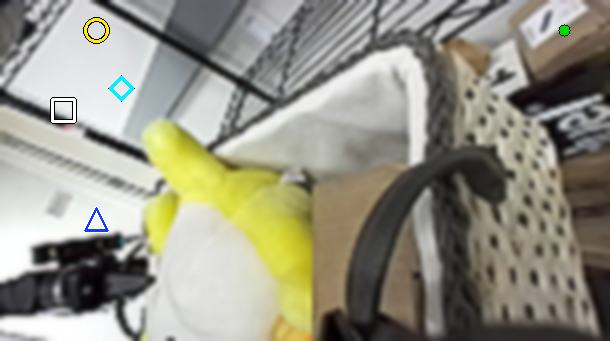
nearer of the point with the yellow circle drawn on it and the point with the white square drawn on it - The point with the yellow circle drawn on it.
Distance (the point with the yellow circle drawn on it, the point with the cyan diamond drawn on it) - 0.8 ft.
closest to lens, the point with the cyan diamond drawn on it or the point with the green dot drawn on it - The point with the green dot drawn on it.
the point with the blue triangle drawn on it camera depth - 7.9 ft.
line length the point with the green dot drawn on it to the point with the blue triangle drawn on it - 9.2 ft.
